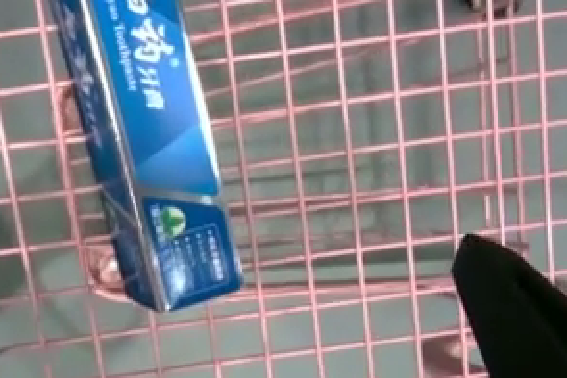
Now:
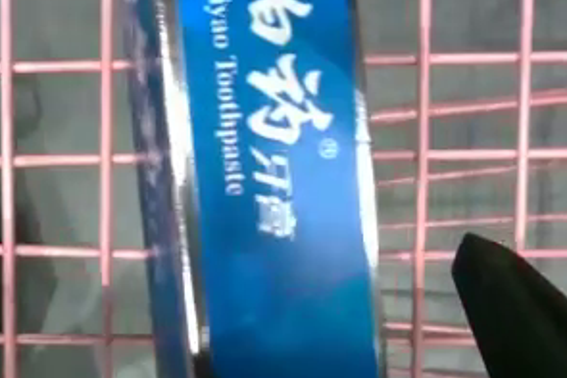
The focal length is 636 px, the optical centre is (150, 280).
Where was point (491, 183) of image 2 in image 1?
[325, 73]
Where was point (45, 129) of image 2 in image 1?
out of view
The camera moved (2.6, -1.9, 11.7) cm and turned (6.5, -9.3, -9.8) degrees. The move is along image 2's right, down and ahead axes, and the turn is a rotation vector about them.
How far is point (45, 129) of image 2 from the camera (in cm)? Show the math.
Same point in image 1: out of view, so can't triangulate
Depth by eye ≈ 79.5 cm
